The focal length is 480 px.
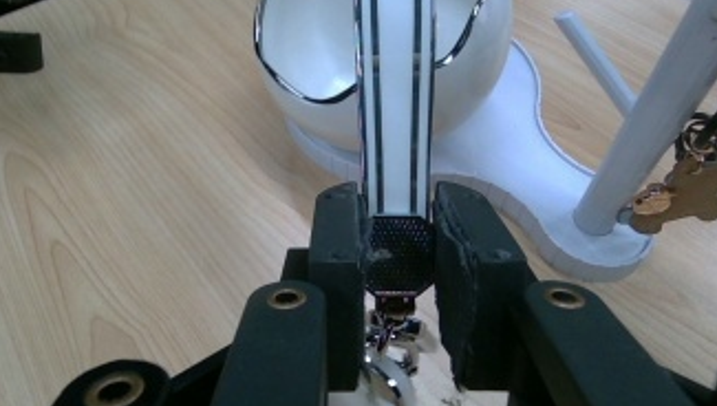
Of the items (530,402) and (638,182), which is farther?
(638,182)

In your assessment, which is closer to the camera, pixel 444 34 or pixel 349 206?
pixel 349 206

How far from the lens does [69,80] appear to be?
0.35 meters

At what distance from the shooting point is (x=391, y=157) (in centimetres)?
9.3

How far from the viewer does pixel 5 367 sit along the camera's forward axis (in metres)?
0.22

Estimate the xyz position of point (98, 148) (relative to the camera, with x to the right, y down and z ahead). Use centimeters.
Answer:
(-16.6, -3.5, 30.4)

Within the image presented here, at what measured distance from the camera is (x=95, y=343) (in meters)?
0.23

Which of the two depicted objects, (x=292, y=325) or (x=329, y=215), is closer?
(x=292, y=325)

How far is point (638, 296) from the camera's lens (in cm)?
23.0

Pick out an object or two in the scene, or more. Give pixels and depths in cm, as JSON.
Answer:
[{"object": "white bowl-shaped stand", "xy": [316, 45], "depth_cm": 30.0}, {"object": "peg post", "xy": [687, 78], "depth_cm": 16.3}, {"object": "bone-shaped charm", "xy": [696, 190], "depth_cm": 20.1}]

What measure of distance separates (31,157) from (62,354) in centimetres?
14.3

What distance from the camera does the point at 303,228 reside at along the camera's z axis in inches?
10.30

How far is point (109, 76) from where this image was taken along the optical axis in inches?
13.72

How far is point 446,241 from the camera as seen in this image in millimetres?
88

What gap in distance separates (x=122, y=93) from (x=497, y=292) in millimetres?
334

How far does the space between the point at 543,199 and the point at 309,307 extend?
0.21 metres

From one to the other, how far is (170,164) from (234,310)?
0.11m

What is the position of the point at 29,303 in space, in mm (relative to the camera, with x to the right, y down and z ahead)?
(-166, 51, 242)
